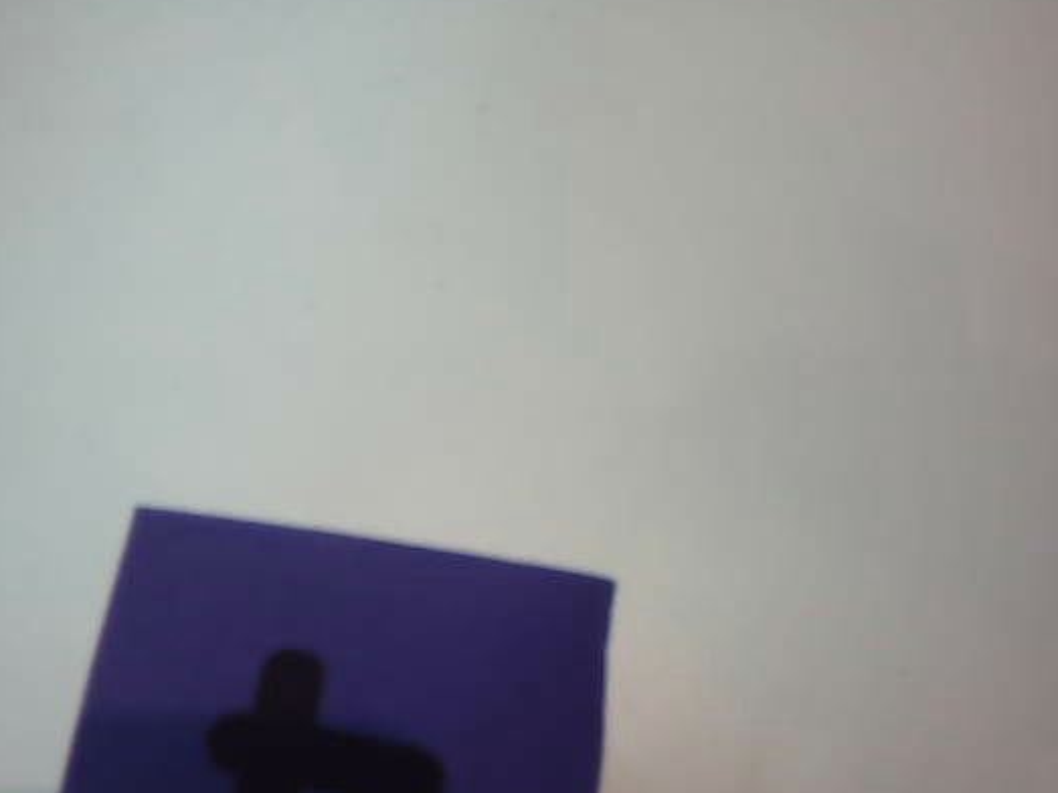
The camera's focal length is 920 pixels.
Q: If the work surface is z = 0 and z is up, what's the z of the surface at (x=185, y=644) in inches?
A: approx. 4.5 in
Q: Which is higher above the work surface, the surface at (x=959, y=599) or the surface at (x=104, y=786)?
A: the surface at (x=104, y=786)
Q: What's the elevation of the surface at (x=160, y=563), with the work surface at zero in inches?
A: approx. 4.5 in
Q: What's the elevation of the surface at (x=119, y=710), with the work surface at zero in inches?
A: approx. 4.5 in
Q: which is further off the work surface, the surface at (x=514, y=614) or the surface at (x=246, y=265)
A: the surface at (x=514, y=614)
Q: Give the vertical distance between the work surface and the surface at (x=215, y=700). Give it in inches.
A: approx. 4.5 in
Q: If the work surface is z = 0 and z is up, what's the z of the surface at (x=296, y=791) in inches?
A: approx. 4.5 in
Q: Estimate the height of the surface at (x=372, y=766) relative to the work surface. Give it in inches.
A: approx. 4.5 in
